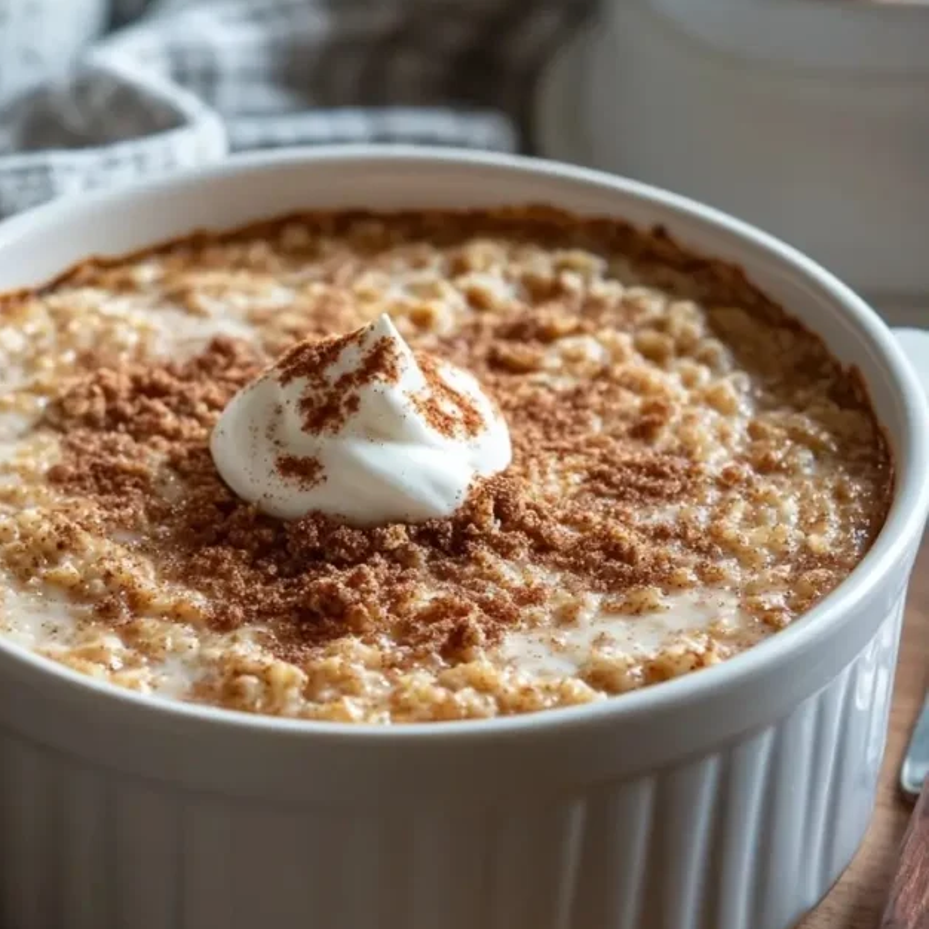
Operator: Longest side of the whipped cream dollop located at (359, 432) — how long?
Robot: 1.8 inches.
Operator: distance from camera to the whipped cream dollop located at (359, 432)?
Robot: 19.9 inches.
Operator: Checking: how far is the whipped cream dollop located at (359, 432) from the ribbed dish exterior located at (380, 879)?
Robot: 3.0 inches.
